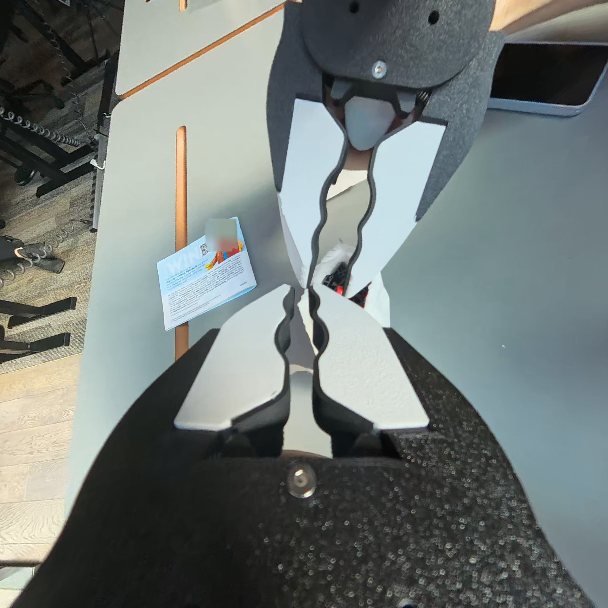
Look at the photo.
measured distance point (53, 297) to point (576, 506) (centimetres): 225
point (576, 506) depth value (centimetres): 17
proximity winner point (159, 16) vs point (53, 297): point (159, 16)
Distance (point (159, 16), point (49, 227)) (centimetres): 195
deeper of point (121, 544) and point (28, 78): point (28, 78)
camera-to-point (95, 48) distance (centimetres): 228
